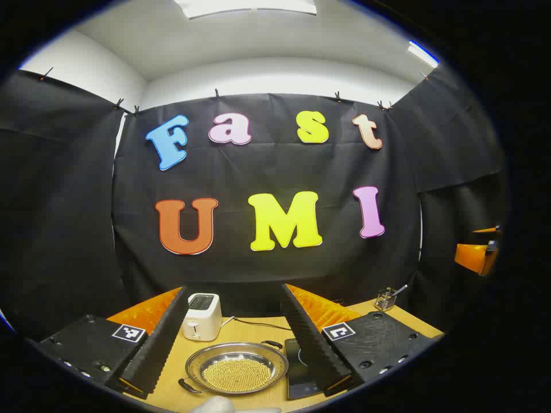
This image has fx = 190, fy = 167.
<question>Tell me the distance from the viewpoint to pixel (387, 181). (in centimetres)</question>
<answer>approximately 87.6 centimetres</answer>
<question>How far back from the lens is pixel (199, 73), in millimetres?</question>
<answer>approximately 1035 millimetres</answer>
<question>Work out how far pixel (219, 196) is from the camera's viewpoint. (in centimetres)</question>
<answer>approximately 75.6 centimetres</answer>
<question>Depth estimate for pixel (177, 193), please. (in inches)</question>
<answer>approximately 29.1 inches</answer>
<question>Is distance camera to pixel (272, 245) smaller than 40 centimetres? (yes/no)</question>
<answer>no</answer>
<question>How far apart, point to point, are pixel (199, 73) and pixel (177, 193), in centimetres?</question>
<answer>approximately 123.2 centimetres</answer>
